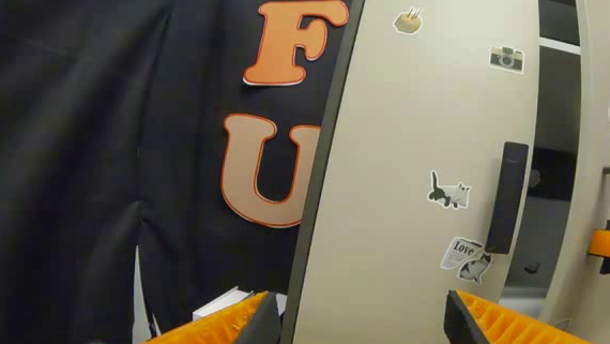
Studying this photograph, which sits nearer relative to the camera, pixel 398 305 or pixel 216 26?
pixel 398 305

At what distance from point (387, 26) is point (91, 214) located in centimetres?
80.8

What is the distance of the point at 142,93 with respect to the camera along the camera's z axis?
33.55 inches

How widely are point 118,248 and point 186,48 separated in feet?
2.151

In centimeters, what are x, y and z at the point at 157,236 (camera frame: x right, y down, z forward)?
(-42.4, 21.5, 90.5)

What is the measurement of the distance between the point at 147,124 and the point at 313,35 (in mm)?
536

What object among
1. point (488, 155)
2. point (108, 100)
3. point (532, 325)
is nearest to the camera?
point (532, 325)

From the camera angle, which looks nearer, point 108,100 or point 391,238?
point 391,238

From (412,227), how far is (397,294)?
0.322ft

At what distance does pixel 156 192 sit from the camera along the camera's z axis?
0.890 m

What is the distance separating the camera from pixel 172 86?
890 millimetres

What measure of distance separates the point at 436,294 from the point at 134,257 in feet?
2.660

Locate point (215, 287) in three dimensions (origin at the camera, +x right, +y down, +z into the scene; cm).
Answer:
(-28.2, 40.2, 97.3)

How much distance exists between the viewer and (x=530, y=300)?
54.8 centimetres

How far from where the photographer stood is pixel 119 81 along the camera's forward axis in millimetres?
771

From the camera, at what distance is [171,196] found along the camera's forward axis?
908 millimetres

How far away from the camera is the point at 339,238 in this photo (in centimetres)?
40.2

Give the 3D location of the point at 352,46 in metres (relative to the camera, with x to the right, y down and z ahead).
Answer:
(0.058, -0.181, 0.406)

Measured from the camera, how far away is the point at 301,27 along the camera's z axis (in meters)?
0.870

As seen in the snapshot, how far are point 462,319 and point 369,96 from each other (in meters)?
0.331

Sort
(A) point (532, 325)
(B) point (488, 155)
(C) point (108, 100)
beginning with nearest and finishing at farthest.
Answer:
(A) point (532, 325) → (B) point (488, 155) → (C) point (108, 100)

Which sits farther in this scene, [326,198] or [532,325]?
[326,198]

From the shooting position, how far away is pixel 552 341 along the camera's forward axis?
0.262 feet
